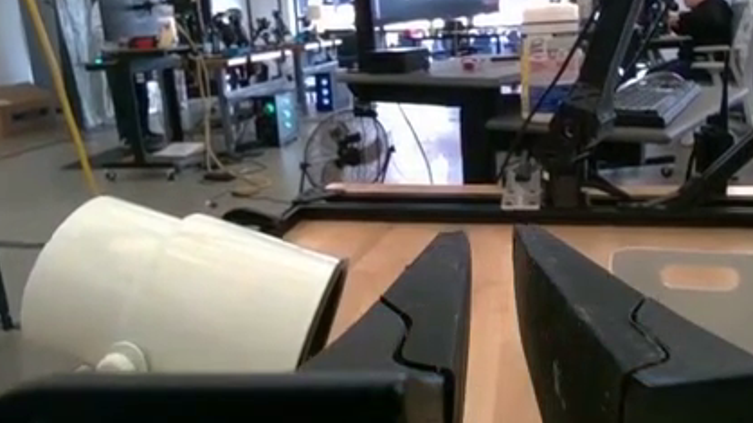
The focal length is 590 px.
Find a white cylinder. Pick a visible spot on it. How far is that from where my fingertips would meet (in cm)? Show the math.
Where the fingertips would meet: at (485, 243), depth ≈ 11.0 cm
White cylinder: at (197, 288), depth ≈ 30.7 cm
Ahead = object depth - fingertip depth = 30.7 - 11.0 = 19.7 cm
Right of the fingertips ≈ -13.4 cm
Down from the fingertips ≈ 5.9 cm
Distance = √(ahead² + right² + down²) = √(19.7² + (-13.4)² + 5.9²) = 24.5 cm
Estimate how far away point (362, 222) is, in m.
0.825
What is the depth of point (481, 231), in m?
0.771
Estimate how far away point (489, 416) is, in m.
0.413
